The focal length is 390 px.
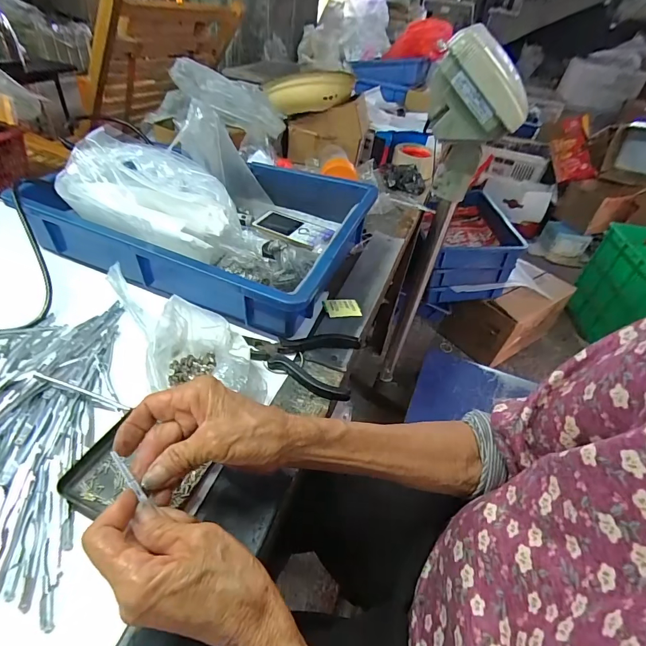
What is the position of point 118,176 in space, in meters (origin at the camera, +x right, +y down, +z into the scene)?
(-0.245, -0.171, 0.469)

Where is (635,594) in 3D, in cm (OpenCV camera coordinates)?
(14.1, 12.4, 17.2)

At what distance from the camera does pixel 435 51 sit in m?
1.525

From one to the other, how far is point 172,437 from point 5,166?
103.8cm

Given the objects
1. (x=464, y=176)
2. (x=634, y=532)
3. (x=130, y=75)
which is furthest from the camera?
(x=130, y=75)

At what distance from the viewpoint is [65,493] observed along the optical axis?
278mm

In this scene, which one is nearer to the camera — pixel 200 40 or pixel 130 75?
pixel 130 75

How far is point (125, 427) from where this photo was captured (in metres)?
0.256

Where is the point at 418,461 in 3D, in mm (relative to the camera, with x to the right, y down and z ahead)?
(76, 113, 309)

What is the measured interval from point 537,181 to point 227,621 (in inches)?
111.81

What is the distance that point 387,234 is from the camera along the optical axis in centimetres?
70.3

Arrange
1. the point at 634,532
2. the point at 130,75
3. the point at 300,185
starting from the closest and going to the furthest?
1. the point at 634,532
2. the point at 300,185
3. the point at 130,75

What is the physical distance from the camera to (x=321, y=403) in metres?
0.393

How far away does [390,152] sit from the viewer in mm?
938

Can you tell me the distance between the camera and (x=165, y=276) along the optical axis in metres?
0.473

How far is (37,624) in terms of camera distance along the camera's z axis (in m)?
0.220

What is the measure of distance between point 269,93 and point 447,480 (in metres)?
0.877

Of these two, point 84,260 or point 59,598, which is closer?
point 59,598

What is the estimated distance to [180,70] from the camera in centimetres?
92.1

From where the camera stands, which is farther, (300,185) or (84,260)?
(300,185)

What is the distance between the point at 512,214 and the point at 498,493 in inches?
97.81

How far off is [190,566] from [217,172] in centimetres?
57.4

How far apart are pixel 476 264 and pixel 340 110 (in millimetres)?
649
